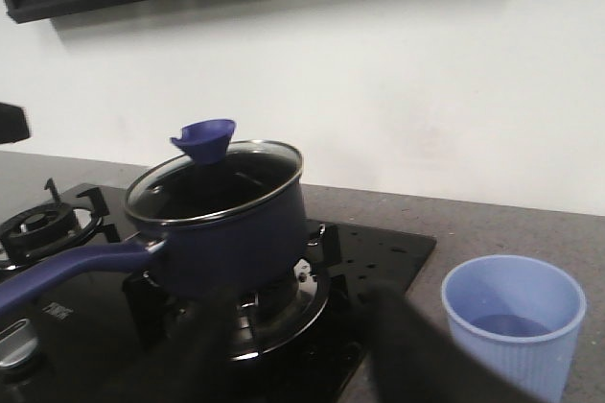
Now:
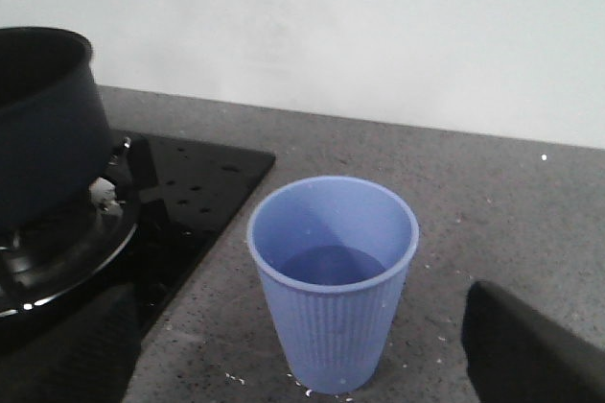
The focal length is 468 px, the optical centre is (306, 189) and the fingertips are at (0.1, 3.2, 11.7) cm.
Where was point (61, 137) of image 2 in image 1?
[287, 225]
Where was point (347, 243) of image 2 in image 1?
[517, 312]
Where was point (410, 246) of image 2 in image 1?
[580, 311]
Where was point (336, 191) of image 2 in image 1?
[508, 267]
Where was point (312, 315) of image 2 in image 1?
[499, 361]
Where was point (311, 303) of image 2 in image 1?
[499, 351]
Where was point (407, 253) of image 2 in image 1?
[577, 317]
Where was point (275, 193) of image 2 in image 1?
[457, 267]
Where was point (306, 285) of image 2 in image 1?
[495, 335]
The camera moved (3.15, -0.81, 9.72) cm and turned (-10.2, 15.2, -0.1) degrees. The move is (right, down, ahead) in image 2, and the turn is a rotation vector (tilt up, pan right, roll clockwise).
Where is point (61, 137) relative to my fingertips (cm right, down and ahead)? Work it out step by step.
In image 1: (287, 225)
Lens distortion: small
Without the rotation = (287, 225) rotated by (10.2, -15.2, 0.1) degrees = (158, 141)
Shift in x = 158 - 61 = 97 px
Pixels from centre = 158 - 306 = -148 px
Depth = (focal length * move right - pixels from centre * move ahead) / shift = (468 * 3.15 - (-148) * 9.72) / 97 = (1474.2 - (-1438.56)) / 97 = 2912.76 / 97 = 30.0 cm
Right of the camera ~ -15.5 cm
Down from the camera ~ -3.3 cm
From the fingertips = (right, down, depth) - fingertips = (-15.5, -3.3, 30.0) - (0.1, 3.2, 11.7) = (-15.6, -6.5, 18.3) cm
Between the fingers? no
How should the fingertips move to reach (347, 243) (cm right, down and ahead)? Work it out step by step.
In image 1: (517, 312)
Lens distortion: small, but there's too little parallax to triangulate reliably
Estimated depth ~ 27.3 cm
Right of the camera = (x - centre x) * depth / focal length = (347 - 306) * 27.3 / 468 = 2.4 cm
Down from the camera = (y - centre y) * depth / focal length = (243 - 189) * 27.3 / 468 = 3.1 cm
From the fingertips = (right, down, depth) - fingertips = (2.4, 3.1, 27.3) - (0.1, 3.2, 11.7) = (2.3, -0.1, 15.6) cm
Between the fingers? no
